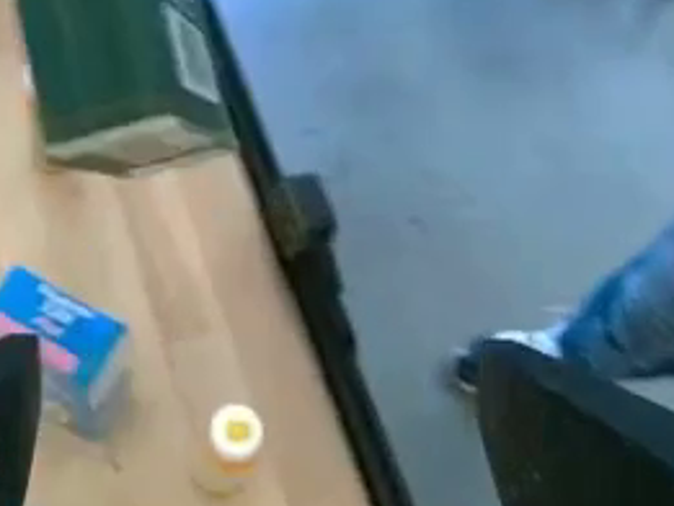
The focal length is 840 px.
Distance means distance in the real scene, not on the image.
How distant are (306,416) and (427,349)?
991mm

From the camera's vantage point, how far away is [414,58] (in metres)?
1.830

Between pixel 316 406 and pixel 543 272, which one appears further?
pixel 543 272

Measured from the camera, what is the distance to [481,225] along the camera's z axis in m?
1.676

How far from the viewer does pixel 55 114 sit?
167 mm

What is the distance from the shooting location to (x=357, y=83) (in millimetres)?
1770

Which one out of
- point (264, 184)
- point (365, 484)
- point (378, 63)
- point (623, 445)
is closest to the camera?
point (623, 445)

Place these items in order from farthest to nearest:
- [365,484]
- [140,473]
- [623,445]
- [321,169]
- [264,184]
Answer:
[321,169]
[264,184]
[365,484]
[140,473]
[623,445]

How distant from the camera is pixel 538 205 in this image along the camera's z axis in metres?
1.726

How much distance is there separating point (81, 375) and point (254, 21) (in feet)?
4.871

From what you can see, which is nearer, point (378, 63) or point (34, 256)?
point (34, 256)

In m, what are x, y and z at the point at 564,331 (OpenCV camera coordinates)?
(0.338, 0.120, 1.372)

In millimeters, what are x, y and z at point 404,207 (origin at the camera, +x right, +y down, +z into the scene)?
(120, -87, 1656)

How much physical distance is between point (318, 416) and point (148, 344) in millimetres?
123

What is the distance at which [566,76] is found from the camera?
1894mm

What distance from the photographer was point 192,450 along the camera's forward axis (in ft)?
1.742

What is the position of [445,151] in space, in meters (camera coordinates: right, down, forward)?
(0.207, -0.205, 1.737)

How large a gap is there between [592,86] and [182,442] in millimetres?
1578

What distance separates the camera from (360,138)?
5.599 feet

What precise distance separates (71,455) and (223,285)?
15.7 centimetres

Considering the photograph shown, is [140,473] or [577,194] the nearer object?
[140,473]

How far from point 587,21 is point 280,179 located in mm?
1549

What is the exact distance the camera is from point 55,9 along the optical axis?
0.167m
